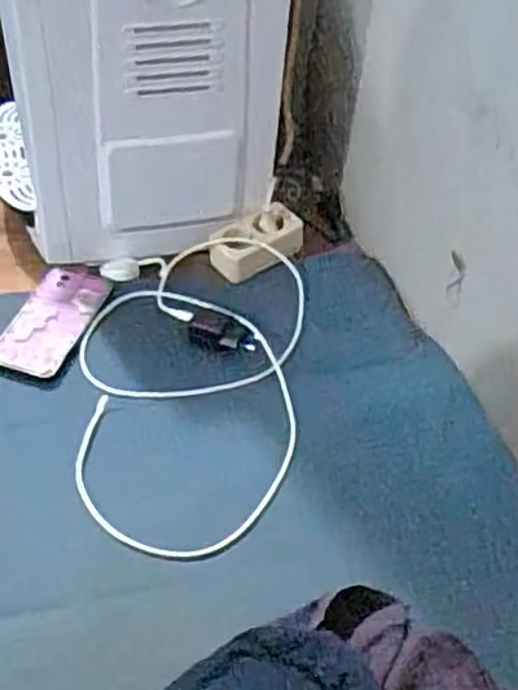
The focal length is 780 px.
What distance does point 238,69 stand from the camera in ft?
2.831

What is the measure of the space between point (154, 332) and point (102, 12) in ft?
1.060

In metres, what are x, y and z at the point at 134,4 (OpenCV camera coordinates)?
(-0.121, -0.318, 0.788)

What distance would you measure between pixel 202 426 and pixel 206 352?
0.331 ft

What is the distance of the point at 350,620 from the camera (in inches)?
22.37

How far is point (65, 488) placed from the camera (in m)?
0.680

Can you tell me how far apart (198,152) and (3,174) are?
27.0 centimetres

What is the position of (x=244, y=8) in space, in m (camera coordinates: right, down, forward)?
(-0.018, -0.330, 0.836)

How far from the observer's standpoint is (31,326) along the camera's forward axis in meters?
0.843

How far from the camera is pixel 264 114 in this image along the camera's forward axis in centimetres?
89.5

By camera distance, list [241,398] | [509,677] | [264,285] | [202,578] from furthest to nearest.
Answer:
[264,285] > [241,398] > [202,578] > [509,677]

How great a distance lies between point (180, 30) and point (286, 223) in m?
0.242

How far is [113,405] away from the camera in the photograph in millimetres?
772

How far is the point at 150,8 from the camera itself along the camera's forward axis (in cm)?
78.9

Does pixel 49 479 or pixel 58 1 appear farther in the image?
pixel 58 1

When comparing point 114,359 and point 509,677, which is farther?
point 114,359

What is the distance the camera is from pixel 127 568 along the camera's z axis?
622 mm

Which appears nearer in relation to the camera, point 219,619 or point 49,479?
point 219,619

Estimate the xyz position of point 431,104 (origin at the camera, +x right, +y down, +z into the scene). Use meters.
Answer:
(0.224, -0.310, 1.101)

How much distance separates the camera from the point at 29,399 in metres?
0.779

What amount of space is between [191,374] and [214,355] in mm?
38

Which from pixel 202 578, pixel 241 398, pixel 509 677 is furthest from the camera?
pixel 241 398

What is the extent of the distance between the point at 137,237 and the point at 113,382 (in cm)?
24.1
